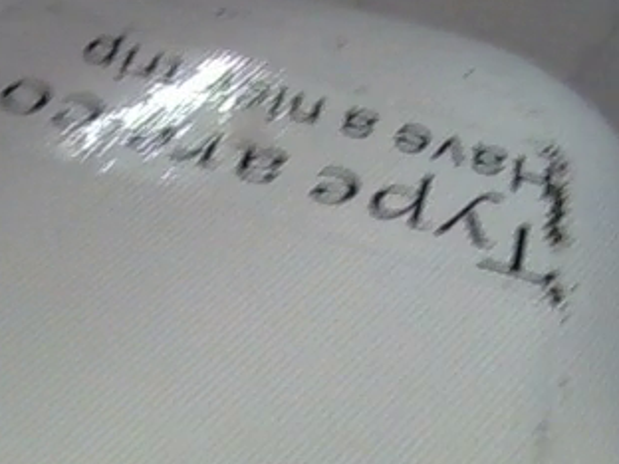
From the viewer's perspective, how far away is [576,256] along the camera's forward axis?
0.437ft

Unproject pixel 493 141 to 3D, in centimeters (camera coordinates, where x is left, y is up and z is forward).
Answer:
(-3.1, 1.5, 14.4)

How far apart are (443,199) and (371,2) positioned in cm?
35.8

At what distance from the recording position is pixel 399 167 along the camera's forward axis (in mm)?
137

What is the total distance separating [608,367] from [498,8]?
38.8 cm

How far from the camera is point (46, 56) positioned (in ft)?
0.444

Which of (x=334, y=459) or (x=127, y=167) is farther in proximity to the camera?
(x=127, y=167)

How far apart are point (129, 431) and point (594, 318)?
0.244 ft

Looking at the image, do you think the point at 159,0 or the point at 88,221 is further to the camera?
the point at 159,0

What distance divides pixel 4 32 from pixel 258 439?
0.281 ft

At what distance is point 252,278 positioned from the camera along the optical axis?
12.0 centimetres

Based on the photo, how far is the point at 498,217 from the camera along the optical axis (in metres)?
0.135

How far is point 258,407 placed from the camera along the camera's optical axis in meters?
0.108

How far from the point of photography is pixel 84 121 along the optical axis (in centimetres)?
12.9

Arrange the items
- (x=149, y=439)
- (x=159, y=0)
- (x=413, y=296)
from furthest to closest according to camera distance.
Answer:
(x=159, y=0) > (x=413, y=296) > (x=149, y=439)

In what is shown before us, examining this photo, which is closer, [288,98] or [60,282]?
[60,282]

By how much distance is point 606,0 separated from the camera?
492 millimetres

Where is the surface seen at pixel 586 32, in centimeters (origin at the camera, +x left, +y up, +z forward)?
(-15.3, 11.0, 47.6)

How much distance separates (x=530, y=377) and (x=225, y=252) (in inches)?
1.94

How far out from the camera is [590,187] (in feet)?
0.468

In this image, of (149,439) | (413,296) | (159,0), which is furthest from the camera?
(159,0)

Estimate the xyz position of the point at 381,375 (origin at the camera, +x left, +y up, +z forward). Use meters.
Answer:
(-0.010, -0.021, 0.114)

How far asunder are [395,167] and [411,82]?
20 mm
